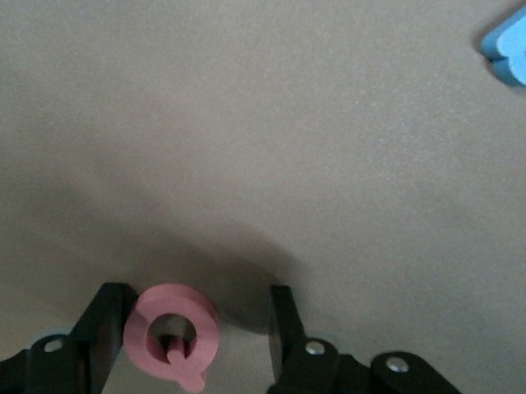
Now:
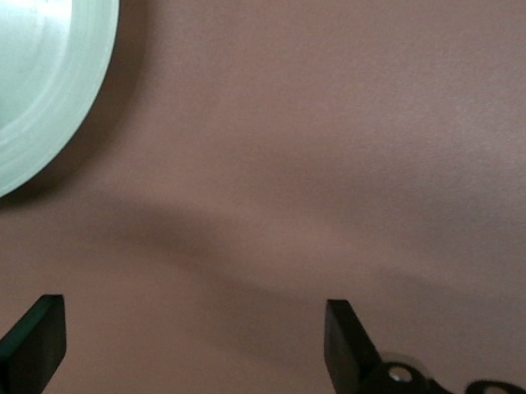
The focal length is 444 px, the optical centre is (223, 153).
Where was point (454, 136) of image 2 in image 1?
out of view
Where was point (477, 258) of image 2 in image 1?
out of view
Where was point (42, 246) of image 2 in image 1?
out of view
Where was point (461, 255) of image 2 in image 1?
out of view
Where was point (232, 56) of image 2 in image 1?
out of view
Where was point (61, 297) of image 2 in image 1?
on the gripper
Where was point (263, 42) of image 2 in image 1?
out of view
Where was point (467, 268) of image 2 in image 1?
out of view
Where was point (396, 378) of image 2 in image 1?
on the gripper
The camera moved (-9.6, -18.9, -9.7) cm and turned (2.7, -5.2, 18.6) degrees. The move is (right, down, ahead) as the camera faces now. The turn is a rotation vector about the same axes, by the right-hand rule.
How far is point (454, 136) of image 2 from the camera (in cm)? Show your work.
Match in image 1: out of view, so can't triangulate
Depth ≈ 21.0 cm
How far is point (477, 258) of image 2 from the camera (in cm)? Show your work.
Match in image 1: out of view, so can't triangulate
Depth ≈ 21.9 cm
